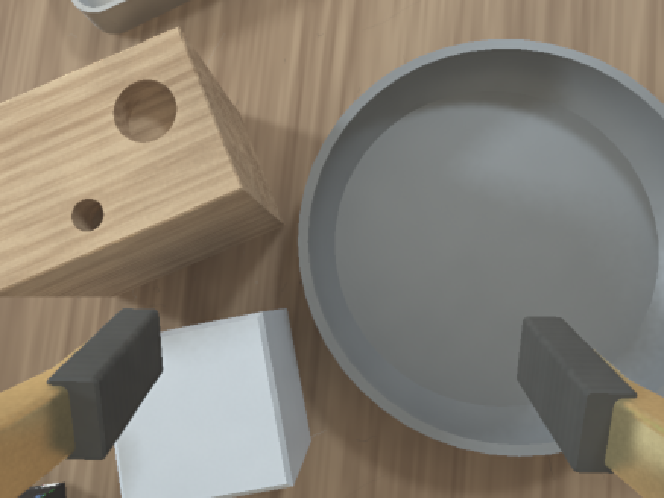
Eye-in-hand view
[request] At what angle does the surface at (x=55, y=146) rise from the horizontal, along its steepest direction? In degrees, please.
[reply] 0
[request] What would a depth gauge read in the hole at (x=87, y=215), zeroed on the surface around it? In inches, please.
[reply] 0.4
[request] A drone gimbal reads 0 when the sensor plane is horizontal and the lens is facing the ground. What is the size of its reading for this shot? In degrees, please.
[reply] 7
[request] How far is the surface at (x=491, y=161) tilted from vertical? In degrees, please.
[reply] 90
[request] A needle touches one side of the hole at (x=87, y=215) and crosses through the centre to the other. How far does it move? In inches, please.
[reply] 0.3
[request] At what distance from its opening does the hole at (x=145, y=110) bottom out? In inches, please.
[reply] 0.3
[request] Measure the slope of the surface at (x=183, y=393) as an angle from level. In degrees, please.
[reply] 0
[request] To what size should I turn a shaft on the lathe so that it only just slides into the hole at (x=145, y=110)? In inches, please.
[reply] 0.7
